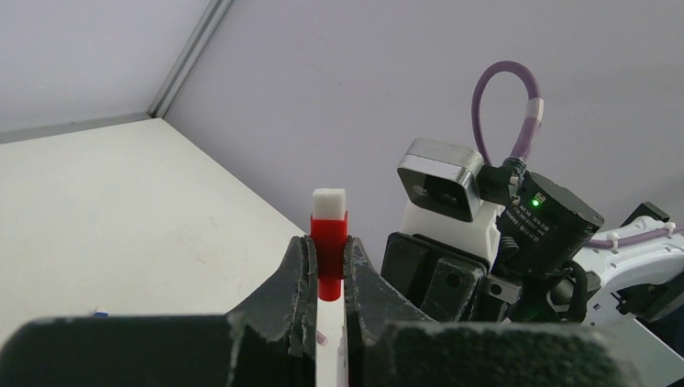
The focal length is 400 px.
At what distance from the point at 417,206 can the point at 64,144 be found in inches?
22.72

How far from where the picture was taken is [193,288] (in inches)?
20.51

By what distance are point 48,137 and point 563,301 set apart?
2.212 feet

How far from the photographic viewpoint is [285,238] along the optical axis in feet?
2.536

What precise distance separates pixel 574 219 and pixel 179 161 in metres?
0.674

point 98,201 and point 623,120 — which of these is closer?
point 98,201

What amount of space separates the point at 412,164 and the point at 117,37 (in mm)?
604

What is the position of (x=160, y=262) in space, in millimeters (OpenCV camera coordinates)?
(-239, 91, 519)

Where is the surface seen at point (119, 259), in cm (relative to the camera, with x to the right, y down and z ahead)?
(-27.2, 8.0, 48.0)

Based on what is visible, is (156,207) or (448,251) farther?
(156,207)

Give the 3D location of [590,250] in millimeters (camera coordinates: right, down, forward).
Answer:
(230, 53, 368)

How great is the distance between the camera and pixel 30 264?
0.401m

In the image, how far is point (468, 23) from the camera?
734mm

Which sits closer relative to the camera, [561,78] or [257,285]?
[257,285]

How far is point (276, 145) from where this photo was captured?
0.866m

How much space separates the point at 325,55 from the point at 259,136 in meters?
0.221

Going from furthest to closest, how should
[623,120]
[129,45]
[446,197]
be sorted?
[623,120], [129,45], [446,197]

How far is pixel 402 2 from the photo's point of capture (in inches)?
29.58

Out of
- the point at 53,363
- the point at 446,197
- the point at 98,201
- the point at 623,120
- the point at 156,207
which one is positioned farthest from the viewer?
the point at 623,120

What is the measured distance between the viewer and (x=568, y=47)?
70.2cm

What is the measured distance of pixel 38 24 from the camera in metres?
0.477

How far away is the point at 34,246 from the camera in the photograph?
41.9 centimetres

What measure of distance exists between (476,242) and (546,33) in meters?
0.643
